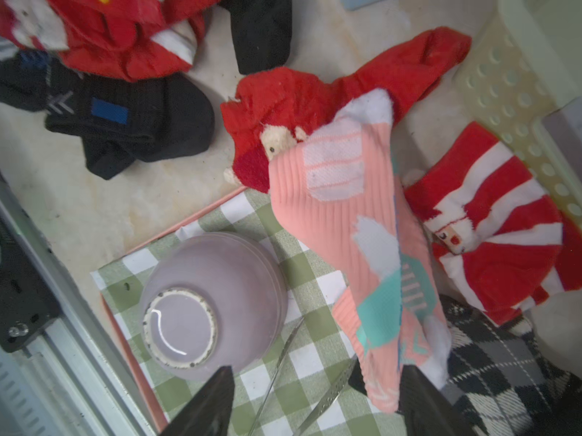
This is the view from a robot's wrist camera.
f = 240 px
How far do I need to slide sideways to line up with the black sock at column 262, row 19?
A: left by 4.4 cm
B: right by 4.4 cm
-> A
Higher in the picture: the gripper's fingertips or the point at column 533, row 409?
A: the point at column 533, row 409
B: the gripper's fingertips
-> B
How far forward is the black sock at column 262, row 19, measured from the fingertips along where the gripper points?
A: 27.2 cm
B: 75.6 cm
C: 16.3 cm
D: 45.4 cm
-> C
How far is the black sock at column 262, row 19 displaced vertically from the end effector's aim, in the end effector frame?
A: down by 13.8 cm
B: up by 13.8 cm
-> B
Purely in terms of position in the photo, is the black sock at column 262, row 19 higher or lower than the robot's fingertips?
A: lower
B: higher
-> B
